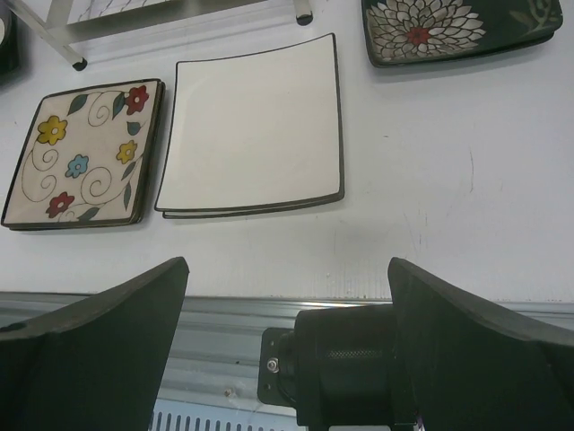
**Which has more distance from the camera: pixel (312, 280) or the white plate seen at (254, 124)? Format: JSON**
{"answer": "white plate seen at (254, 124)"}

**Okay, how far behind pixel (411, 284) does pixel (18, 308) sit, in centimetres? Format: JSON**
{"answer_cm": 33.5}

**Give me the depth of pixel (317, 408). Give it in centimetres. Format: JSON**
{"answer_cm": 20.0}

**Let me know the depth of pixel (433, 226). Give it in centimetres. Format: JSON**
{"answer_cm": 36.3}

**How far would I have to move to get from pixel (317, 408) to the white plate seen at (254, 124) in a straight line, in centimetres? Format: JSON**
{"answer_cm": 33.5}

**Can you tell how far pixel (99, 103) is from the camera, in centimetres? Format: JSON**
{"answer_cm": 50.2}

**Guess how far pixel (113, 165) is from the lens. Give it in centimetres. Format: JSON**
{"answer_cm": 46.3}

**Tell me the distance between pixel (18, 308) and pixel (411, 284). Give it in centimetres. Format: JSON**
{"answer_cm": 52.5}

